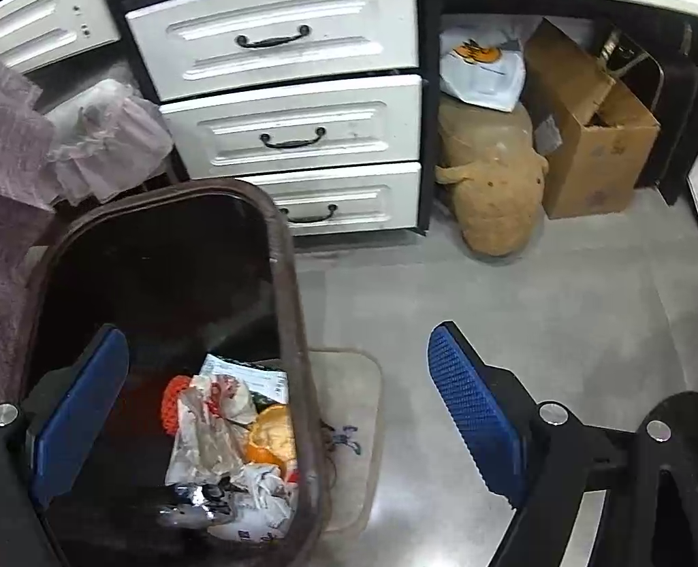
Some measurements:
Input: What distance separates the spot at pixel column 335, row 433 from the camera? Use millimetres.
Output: The camera is 493 mm from the spot at pixel column 335, row 433.
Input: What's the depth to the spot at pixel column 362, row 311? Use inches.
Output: Somewhere near 33.1 in.
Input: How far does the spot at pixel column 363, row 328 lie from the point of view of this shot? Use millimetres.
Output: Estimated at 821 mm.
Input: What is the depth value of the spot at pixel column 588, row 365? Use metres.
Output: That's 0.731 m.
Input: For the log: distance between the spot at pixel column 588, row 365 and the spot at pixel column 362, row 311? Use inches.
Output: Straight line: 19.0 in.
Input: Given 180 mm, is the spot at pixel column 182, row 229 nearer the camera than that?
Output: No
